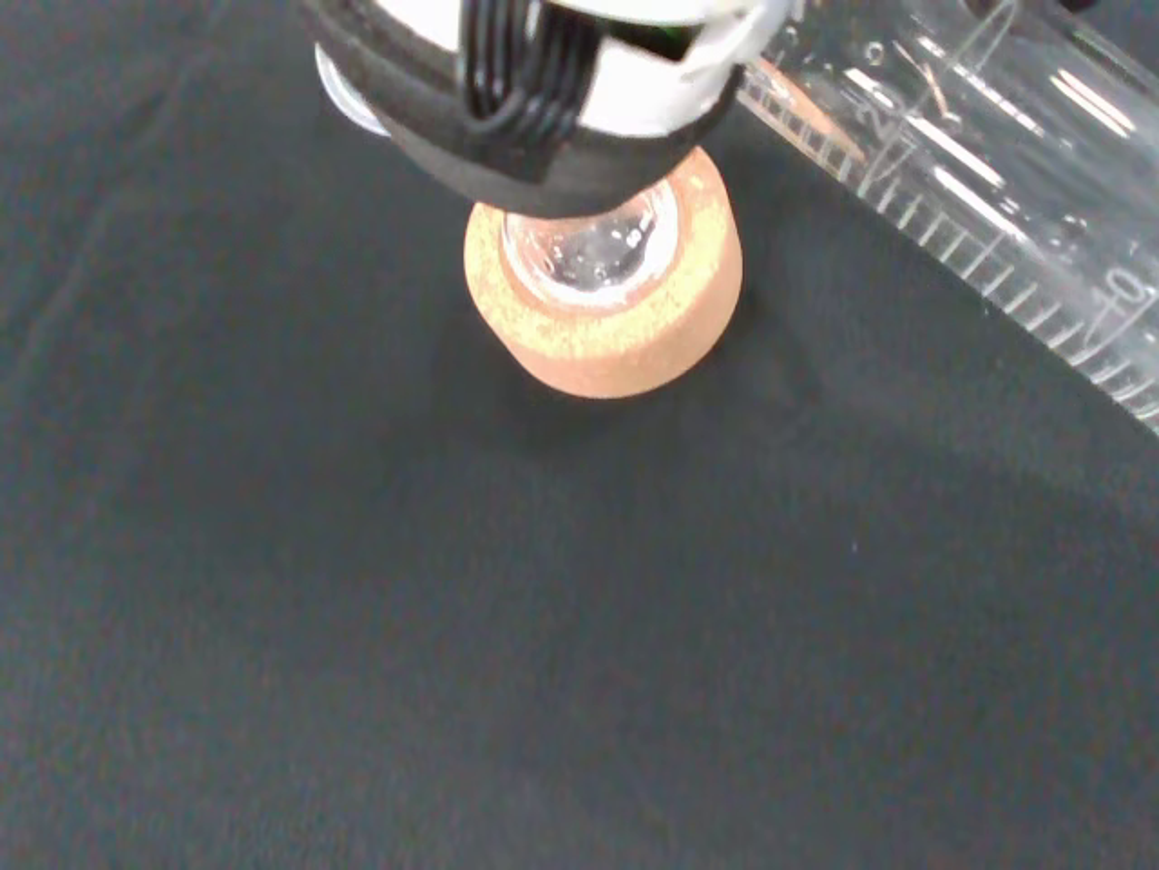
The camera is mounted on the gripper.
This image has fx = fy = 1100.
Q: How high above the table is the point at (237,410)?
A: Its height is 0 millimeters.
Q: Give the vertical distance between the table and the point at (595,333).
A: Its height is 30 millimeters.
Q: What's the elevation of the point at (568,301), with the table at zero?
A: It's 29 millimeters up.
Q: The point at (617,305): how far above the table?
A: Its height is 29 millimeters.
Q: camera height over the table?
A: It's 301 millimeters up.
